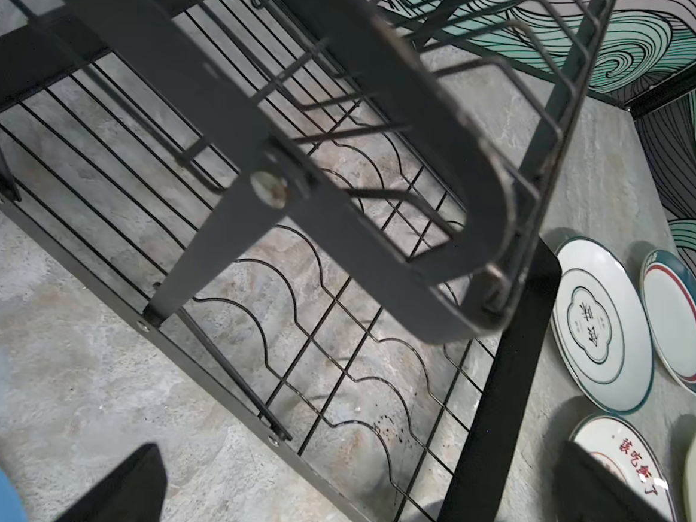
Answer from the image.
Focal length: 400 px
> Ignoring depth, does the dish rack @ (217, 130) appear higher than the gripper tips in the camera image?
yes
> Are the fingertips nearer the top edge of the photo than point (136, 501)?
yes
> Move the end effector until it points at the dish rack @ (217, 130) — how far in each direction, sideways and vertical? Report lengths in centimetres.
2.7 cm left, then 6.9 cm up
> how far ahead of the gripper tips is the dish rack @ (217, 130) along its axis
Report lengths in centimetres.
1.3 cm
